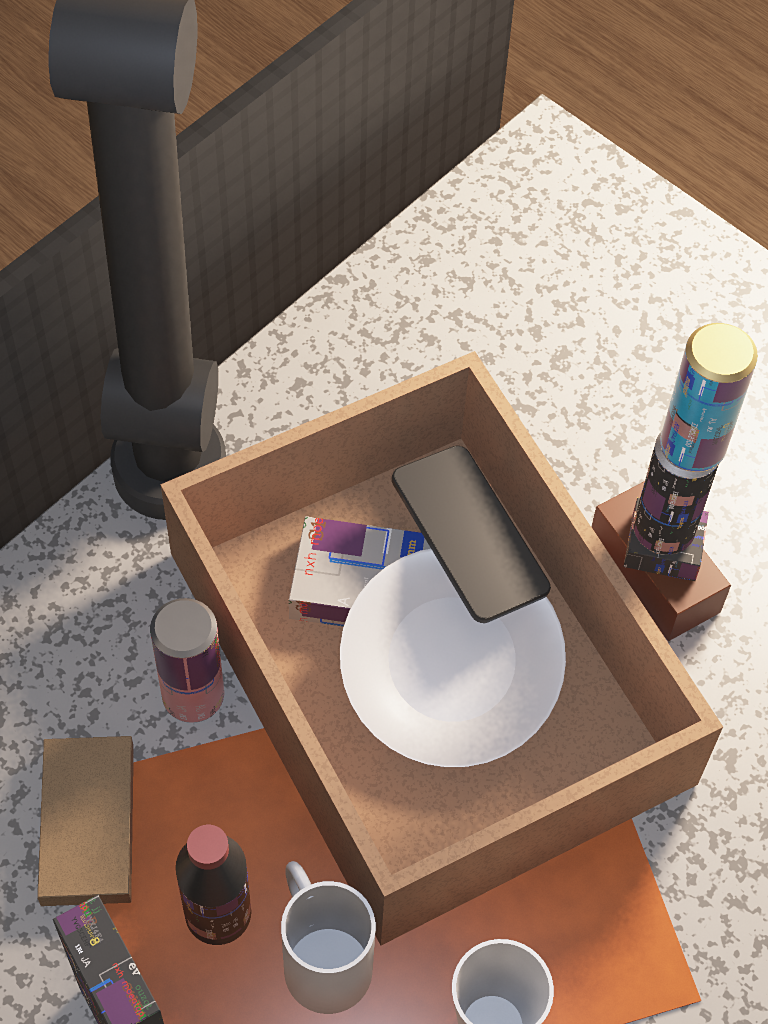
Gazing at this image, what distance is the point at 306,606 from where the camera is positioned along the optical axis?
164.9 cm

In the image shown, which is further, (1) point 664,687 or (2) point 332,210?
(2) point 332,210

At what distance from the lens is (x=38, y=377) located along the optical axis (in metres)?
1.69

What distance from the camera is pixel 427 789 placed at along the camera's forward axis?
5.247ft

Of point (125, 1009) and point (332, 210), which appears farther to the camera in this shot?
point (332, 210)

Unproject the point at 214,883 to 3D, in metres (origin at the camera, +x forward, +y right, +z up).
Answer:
(1.427, -0.126, -0.275)

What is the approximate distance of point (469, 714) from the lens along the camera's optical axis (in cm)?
160.9

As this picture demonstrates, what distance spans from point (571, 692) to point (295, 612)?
247 mm

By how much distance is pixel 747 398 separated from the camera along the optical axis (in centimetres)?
180.9

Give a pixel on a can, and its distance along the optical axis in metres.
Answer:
(188, 659), 1.520 metres

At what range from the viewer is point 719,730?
1.51 m

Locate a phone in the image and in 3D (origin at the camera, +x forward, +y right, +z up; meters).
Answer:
(470, 534), at (1.628, 0.073, -0.019)

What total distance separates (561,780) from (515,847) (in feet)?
0.41

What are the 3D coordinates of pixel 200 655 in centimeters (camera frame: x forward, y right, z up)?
(152.2, -14.5, -11.3)

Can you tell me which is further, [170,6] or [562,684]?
[562,684]

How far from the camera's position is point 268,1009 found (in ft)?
4.95

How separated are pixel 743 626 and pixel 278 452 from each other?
17.15 inches

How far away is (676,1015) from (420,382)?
22.24 inches

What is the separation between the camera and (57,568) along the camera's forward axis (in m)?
1.70
